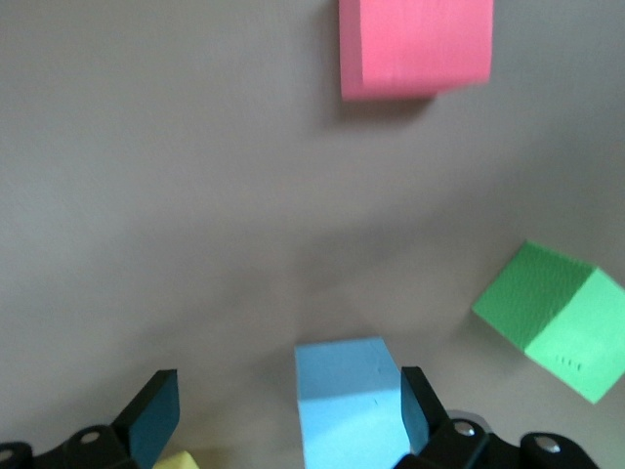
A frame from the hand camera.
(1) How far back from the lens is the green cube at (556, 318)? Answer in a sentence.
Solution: The green cube at (556, 318) appears at a camera distance of 0.204 m.
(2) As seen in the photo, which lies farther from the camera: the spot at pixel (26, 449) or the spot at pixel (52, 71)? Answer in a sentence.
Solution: Seen from the camera, of the spot at pixel (26, 449) and the spot at pixel (52, 71) the further one is the spot at pixel (52, 71).
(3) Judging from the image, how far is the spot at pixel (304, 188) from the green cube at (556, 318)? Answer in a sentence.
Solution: Taking depth into account, the spot at pixel (304, 188) and the green cube at (556, 318) are 0.160 m apart.
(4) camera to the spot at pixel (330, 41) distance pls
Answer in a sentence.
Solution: In this image, the depth of the spot at pixel (330, 41) is roughly 0.216 m.
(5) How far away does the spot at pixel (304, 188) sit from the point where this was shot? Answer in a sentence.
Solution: The camera is separated from the spot at pixel (304, 188) by 0.234 m.
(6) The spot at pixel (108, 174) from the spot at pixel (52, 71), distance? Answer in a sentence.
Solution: A straight line from the spot at pixel (108, 174) to the spot at pixel (52, 71) would be 0.061 m long.
